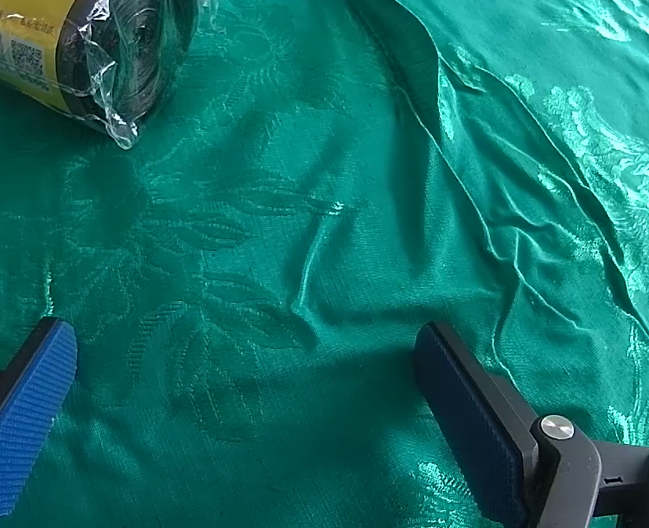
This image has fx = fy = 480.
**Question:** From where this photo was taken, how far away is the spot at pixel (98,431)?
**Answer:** about 10.3 cm

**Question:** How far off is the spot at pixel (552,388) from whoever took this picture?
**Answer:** about 12.2 cm

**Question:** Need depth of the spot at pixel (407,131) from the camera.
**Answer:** about 15.6 cm

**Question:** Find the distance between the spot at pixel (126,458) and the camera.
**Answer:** about 10.1 cm

